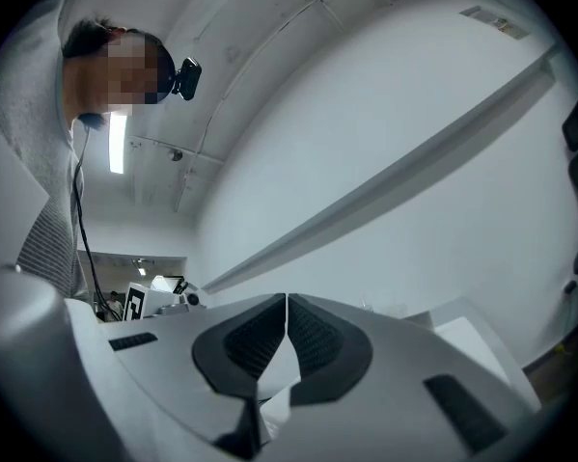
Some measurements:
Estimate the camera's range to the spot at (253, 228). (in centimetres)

It's 130.3 cm away.

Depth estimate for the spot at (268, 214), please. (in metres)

Around 1.167 m.

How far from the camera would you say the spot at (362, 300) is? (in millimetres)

714 mm from the camera.

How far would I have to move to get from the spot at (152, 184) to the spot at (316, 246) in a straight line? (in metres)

About 3.097 m, straight-line.

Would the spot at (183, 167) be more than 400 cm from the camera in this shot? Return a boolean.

false

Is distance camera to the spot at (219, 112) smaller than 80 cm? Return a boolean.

false

